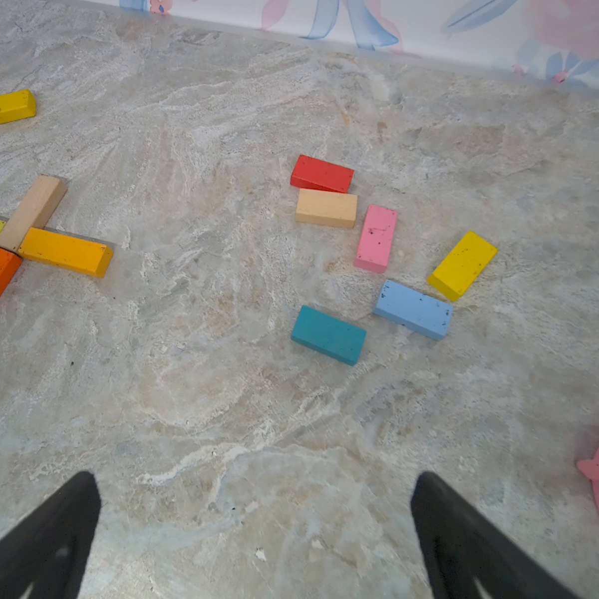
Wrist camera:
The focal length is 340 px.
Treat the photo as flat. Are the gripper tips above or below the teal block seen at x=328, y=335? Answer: below
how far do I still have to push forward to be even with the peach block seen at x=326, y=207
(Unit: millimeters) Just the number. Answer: 281
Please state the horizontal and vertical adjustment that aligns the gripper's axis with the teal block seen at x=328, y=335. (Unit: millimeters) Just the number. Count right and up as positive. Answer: (59, -70)
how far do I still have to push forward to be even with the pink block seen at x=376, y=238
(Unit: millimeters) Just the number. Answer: 254
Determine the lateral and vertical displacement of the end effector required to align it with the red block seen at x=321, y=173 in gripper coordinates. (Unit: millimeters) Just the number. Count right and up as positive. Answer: (63, 40)
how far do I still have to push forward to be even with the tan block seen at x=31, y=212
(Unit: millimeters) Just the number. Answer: 293
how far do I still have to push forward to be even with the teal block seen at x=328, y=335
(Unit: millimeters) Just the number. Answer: 188
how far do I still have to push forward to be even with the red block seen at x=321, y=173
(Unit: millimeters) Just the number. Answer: 312
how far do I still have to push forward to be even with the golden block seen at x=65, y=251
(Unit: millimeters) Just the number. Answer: 257
